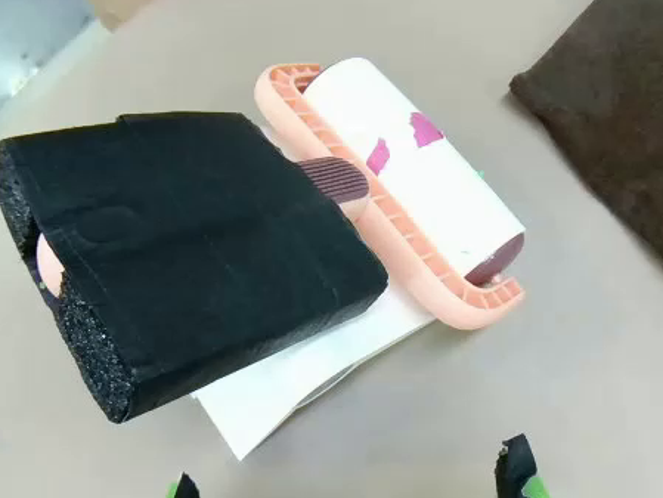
> How distant is the point at [405, 46] from the point at [112, 268]?
A) 80.3 cm
B) 22.2 cm
C) 152.6 cm
D) 42.2 cm
B) 22.2 cm
> Give the 3D distance separating the point at [350, 430] and the point at [436, 312].
A) 14.5 cm
B) 8.0 cm
C) 26.5 cm
B) 8.0 cm
> What depth does the camera see the point at [361, 59] at?
A) 21.8 cm
B) 31.7 cm
A) 21.8 cm
> What's the depth of the point at [350, 430] in this frame?
A) 23.1 cm
B) 14.2 cm
A) 23.1 cm
